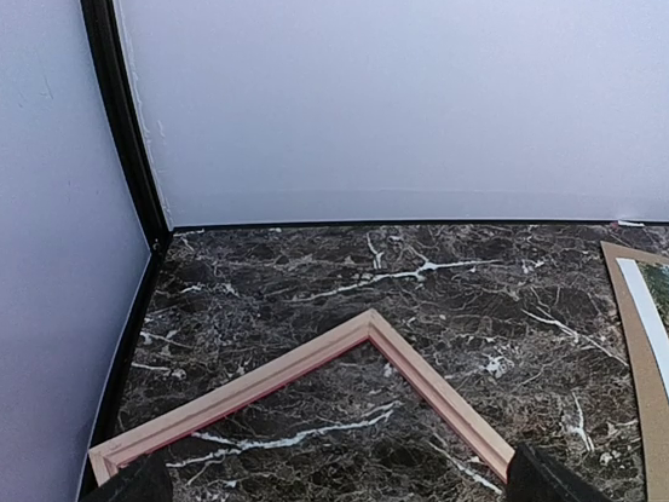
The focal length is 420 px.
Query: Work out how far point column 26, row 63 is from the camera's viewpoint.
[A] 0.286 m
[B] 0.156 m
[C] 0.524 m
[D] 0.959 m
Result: A
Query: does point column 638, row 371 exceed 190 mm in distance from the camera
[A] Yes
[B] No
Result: A
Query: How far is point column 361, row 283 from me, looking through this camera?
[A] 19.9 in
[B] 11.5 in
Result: A
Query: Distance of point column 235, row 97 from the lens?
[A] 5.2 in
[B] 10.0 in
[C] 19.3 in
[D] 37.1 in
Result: C
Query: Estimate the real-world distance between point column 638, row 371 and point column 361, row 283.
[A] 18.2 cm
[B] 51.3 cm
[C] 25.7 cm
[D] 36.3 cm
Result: D
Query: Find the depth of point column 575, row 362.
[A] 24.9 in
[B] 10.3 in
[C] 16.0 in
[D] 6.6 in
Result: C
